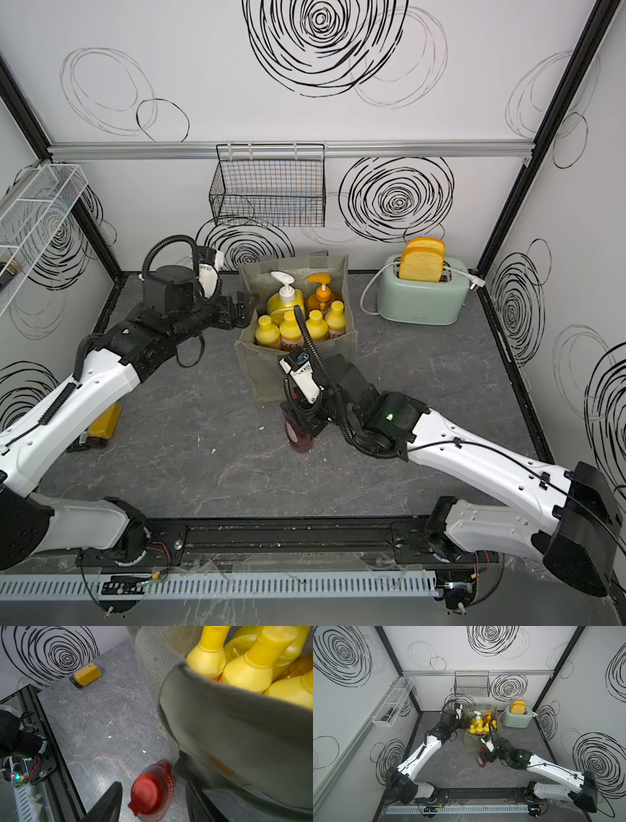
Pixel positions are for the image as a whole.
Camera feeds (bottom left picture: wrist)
(1) the depth at the red bottle located at <152, 792>? Use centimeters. A rough figure will do. Digits only.
Solution: 9
